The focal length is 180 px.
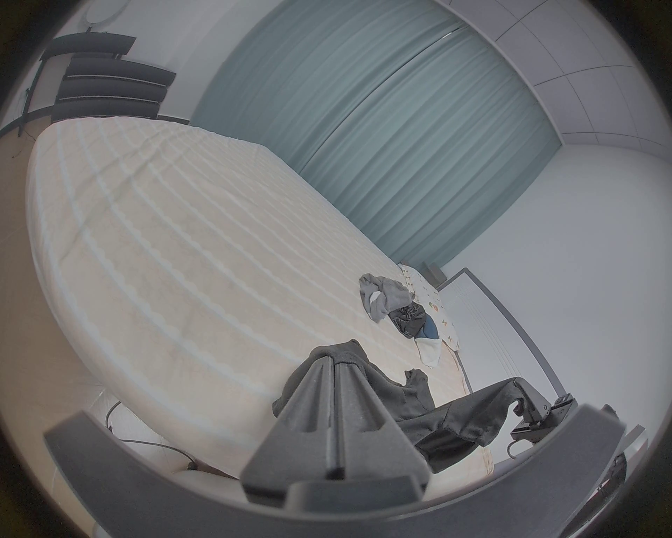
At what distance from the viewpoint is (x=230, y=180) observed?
0.528 metres

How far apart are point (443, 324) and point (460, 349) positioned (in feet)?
0.826

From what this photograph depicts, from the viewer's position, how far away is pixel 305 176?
154.9cm

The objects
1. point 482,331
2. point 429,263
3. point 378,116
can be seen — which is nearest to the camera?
point 482,331

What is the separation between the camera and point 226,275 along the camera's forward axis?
0.306m

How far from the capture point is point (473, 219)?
149.5cm

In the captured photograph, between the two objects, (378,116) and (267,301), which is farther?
(378,116)

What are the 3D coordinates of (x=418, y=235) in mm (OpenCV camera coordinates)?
(806, -324, 1660)

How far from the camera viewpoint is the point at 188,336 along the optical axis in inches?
7.72

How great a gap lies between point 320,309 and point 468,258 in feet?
5.612

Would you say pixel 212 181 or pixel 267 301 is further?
pixel 212 181

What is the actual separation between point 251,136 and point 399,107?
4.550 ft

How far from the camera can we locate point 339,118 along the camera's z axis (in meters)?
1.287

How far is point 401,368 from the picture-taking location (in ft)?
1.642

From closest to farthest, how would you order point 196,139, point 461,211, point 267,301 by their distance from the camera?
point 267,301, point 196,139, point 461,211

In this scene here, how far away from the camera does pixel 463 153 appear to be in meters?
1.244

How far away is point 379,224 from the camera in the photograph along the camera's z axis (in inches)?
65.13

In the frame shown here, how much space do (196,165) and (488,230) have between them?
224.1cm

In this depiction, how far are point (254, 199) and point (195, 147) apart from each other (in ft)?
1.110

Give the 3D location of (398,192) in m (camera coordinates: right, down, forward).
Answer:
(0.562, -0.686, 1.502)

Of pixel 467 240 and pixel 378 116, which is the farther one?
pixel 467 240

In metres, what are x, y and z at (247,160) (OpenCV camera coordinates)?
(-0.436, -0.538, 0.763)

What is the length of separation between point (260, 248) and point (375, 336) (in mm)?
410
